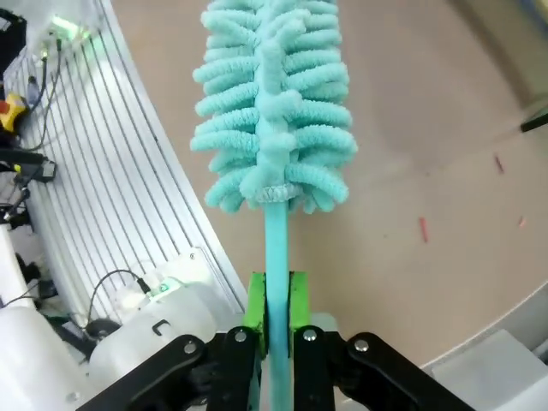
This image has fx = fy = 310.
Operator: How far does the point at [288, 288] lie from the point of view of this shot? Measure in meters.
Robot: The depth of the point at [288, 288] is 0.126 m.
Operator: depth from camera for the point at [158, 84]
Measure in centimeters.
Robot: The camera sees the point at [158, 84] at a depth of 39.7 cm.
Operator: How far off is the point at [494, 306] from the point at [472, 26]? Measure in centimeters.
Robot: Measured in 3D, the distance from the point at [472, 26] to the point at [494, 306] is 38.8 cm.
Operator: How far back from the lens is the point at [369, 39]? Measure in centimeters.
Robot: The depth of the point at [369, 39] is 34.5 cm.
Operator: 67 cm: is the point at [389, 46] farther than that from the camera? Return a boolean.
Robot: false
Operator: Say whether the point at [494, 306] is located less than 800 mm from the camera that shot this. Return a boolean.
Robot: true
